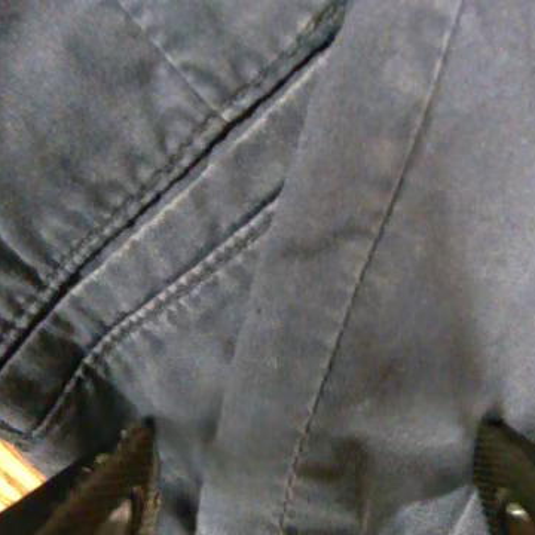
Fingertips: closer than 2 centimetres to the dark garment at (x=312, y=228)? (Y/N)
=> N
